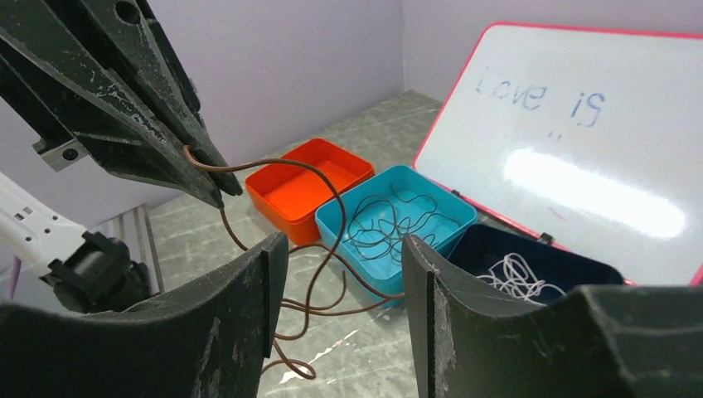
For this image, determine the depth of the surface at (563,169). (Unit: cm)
48.4 cm
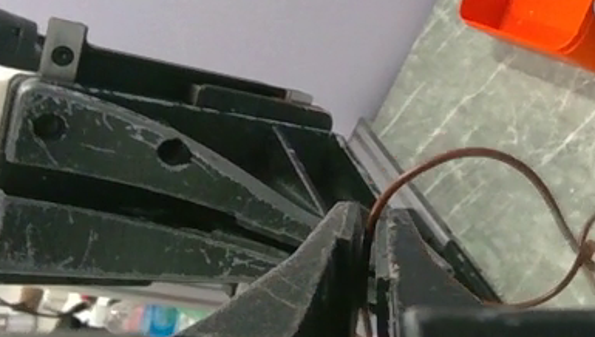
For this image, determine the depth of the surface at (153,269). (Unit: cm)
19.6 cm
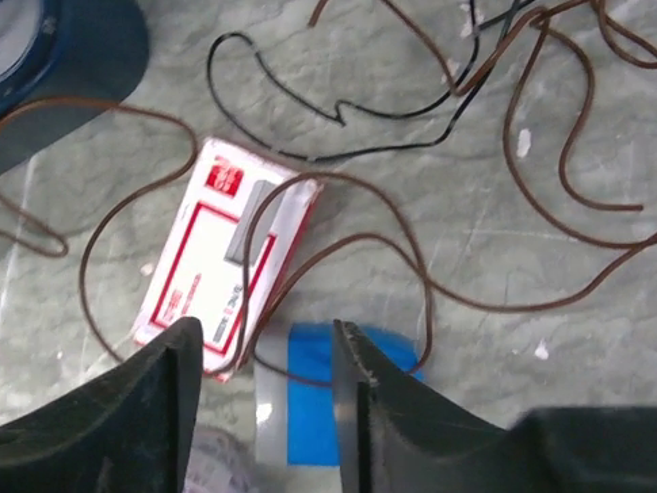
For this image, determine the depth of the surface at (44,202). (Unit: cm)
19.8 cm
